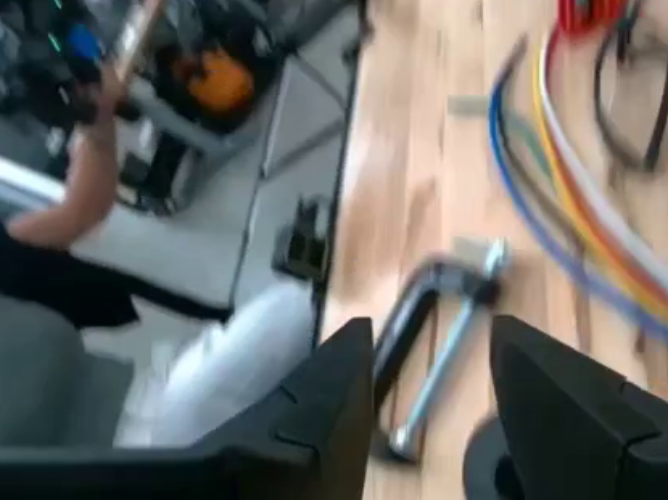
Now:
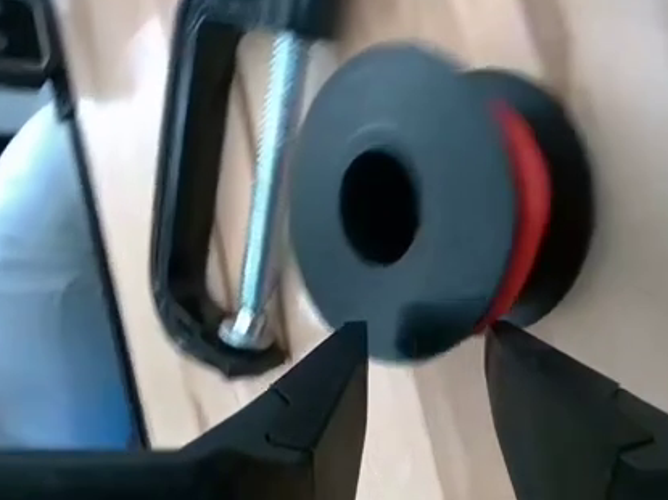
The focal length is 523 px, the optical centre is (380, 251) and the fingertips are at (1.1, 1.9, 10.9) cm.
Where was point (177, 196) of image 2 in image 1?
[384, 360]
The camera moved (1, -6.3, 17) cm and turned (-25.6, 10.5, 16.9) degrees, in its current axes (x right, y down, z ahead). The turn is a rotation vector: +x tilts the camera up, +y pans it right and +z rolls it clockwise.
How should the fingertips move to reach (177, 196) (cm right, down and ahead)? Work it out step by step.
Same point in image 1: (384, 360)
Lens distortion: small
Without the rotation = (384, 360) rotated by (25.6, -10.5, -16.9) degrees = (284, 134)
Parallax in x = 284 - 177 = 107 px
Pixels from centre = 284 - 380 = -96 px
Depth = (focal length * move right - pixels from centre * move ahead) / parallax = (523 * 1 - (-96) * 17) / 107 = (523 - (-1632)) / 107 = 2155 / 107 = 20.1 cm
Right of the camera = (x - centre x) * depth / focal length = (177 - 380) * 20.1 / 523 = -7.8 cm
Down from the camera = (y - centre y) * depth / focal length = (196 - 251) * 20.1 / 523 = -2.1 cm
From the fingertips = (right, down, depth) - fingertips = (-7.8, -2.1, 20.1) - (1.1, 1.9, 10.9) = (-8.9, -4.0, 9.2) cm
Between the fingers? no
